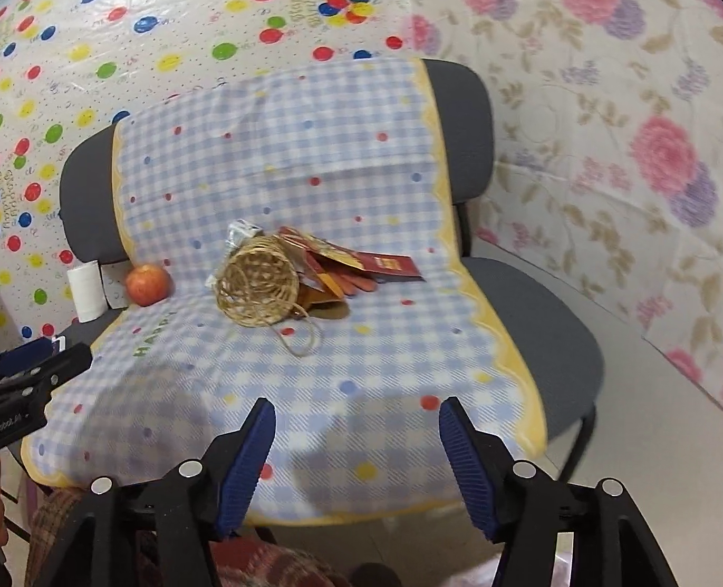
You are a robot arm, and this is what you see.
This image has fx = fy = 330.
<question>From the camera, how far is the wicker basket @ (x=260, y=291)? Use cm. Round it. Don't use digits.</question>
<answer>Thirty-five centimetres</answer>
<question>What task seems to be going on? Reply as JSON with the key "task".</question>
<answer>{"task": "robot manipulation of items on a cloth-covered seat"}</answer>
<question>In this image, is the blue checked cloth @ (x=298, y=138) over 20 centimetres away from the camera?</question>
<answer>Yes</answer>
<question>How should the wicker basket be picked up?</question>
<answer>Gently, by its rim or handle.</answer>
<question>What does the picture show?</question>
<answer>Black robot grippers face dark grey chairs draped with a blue-and-white checked cloth, on which a tipped wicker basket, some packets and a red fruit are lying.</answer>
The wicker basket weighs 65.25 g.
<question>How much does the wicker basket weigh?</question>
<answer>The wicker basket weighs 65.25 g.</answer>
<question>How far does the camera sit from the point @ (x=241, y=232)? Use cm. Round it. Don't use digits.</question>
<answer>Forty-three centimetres</answer>
